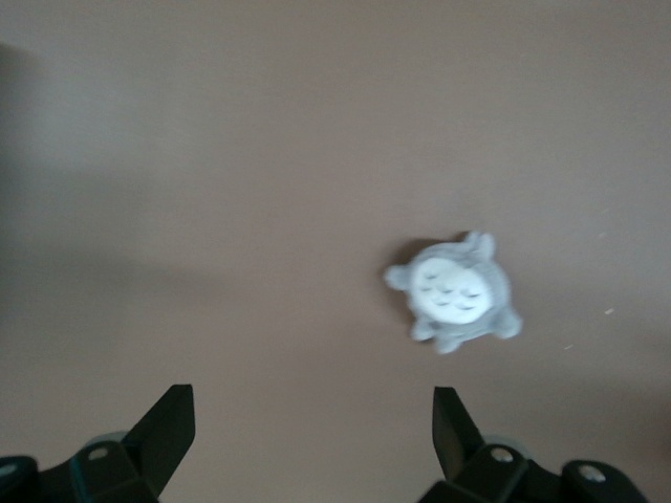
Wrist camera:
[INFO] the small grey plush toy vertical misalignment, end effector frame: 20 mm up
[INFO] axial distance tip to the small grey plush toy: 180 mm
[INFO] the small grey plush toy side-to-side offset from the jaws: 108 mm right
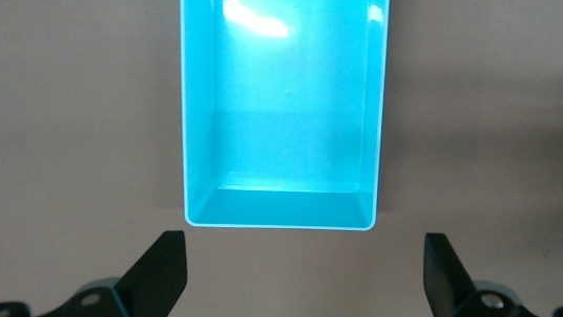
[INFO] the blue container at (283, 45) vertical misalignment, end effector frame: 107 mm up
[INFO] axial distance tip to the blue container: 425 mm
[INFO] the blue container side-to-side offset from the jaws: 57 mm left
